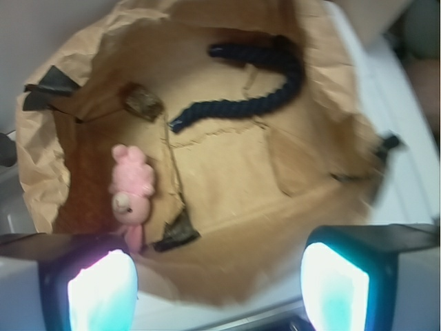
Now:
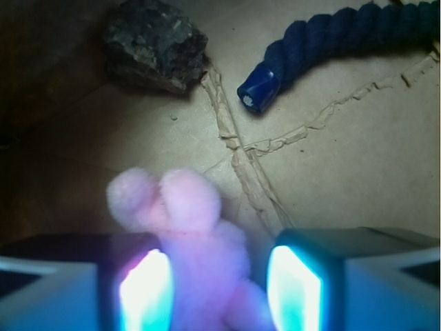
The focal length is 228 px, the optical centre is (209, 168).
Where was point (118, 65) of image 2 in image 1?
[129, 107]
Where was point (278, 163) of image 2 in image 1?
[179, 152]
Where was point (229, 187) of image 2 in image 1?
[159, 156]
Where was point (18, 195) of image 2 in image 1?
[81, 144]
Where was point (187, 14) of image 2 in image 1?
[160, 87]
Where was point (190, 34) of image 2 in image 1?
[154, 103]
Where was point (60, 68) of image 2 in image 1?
[108, 100]
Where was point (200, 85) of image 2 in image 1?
[158, 118]
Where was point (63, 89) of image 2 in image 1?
[107, 107]
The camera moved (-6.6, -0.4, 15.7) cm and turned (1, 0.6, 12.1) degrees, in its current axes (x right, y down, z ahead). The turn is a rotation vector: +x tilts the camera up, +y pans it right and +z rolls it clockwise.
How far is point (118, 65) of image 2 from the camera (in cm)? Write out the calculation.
Same point in image 1: (129, 107)
Lens distortion: small
Without the rotation = (129, 107) rotated by (-1, -0.6, -12.1) degrees = (116, 129)
Disparity in y = 129 - 65 = 64 px
Pixels from centre = 129 - 168 = -39 px
Depth = (focal length * move down - pixels from centre * move ahead) / disparity = (228 * (-0.4) - (-39) * 15.7) / 64 = (-91.2 - (-612.3)) / 64 = 521.1 / 64 = 8.1 cm
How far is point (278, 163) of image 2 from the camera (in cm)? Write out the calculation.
Same point in image 1: (179, 152)
Lens distortion: small
Without the rotation = (179, 152) rotated by (-1, -0.6, -12.1) degrees = (174, 163)
Disparity in x = 174 - 278 = -104 px
Pixels from centre = 174 - 209 = -35 px
Depth = (focal length * move right - pixels from centre * move ahead) / disparity = (228 * (-6.6) - (-35) * 15.7) / (-104) = (-1504.8 - (-549.5)) / (-104) = -955.3 / (-104) = 9.2 cm
